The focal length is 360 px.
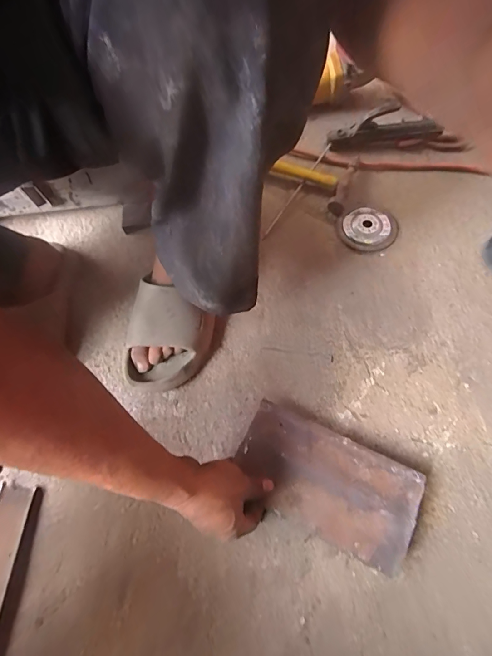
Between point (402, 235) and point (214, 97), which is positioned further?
point (402, 235)

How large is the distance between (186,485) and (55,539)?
0.247 meters

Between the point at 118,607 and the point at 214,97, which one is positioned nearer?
the point at 214,97

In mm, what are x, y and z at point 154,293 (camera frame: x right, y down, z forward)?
(-125, -47, 492)

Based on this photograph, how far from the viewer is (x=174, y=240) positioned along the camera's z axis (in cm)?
43.1

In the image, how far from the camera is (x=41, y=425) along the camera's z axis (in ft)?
0.827

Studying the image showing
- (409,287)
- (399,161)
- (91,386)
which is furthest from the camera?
(399,161)

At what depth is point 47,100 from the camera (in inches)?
12.17

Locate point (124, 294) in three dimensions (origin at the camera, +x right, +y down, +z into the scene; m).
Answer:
(-0.195, -0.054, 0.583)

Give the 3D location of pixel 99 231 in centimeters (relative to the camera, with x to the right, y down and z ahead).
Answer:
(-25.2, -16.6, 62.4)

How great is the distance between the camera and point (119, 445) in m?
0.295

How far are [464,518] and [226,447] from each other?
297mm

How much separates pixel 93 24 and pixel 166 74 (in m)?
0.037

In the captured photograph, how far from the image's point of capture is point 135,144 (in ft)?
0.882

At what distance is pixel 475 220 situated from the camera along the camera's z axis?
0.583 meters

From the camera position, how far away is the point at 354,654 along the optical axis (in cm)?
38.9

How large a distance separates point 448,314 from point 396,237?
0.469 feet

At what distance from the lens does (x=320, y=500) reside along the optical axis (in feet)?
1.392

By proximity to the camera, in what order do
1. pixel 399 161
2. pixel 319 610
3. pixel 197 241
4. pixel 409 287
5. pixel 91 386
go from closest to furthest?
pixel 91 386 → pixel 197 241 → pixel 319 610 → pixel 409 287 → pixel 399 161

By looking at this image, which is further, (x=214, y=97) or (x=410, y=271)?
(x=410, y=271)

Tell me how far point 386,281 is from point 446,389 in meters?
0.176

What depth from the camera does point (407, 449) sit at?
18.27 inches

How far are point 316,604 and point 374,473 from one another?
0.521 ft
